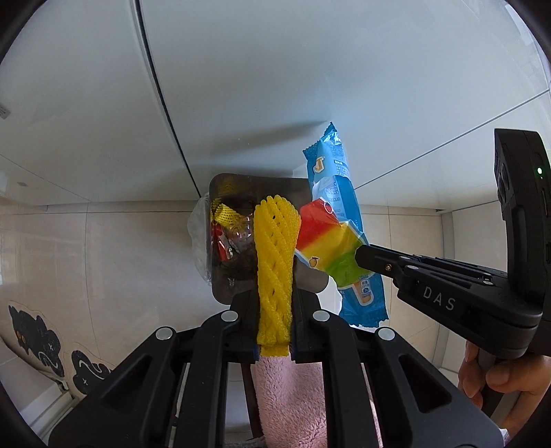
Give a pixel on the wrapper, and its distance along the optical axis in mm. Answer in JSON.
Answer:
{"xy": [337, 242], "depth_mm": 157}

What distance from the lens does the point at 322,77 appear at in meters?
0.14

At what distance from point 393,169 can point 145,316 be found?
770 mm

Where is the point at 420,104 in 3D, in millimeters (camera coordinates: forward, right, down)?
(154, 147, -120)

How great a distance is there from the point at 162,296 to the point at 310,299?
24.49 inches

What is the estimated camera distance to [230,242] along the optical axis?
1.442ft

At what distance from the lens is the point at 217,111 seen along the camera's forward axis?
7.27 inches

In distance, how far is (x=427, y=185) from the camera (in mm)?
434

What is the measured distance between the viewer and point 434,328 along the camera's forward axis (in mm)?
848

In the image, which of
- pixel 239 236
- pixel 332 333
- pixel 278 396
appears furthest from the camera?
pixel 239 236

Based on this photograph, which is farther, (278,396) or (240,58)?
(278,396)

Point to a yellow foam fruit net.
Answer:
[275, 255]

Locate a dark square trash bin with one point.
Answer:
[302,279]

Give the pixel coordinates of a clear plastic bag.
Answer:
[198,237]

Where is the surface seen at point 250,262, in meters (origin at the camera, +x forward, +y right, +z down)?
(0.445, -0.056, 0.086)

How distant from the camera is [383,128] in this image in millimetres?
214

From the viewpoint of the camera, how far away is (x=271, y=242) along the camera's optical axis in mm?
102

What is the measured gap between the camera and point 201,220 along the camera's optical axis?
405 mm

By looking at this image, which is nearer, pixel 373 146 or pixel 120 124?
pixel 120 124

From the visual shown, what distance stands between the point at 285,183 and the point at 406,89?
0.26 m

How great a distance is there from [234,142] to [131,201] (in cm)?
51.3
